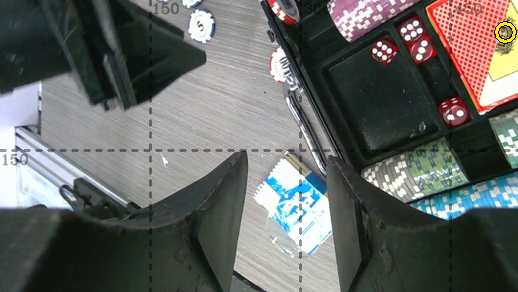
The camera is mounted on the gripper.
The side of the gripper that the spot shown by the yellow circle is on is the right.
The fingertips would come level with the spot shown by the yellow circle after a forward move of 0.104m.
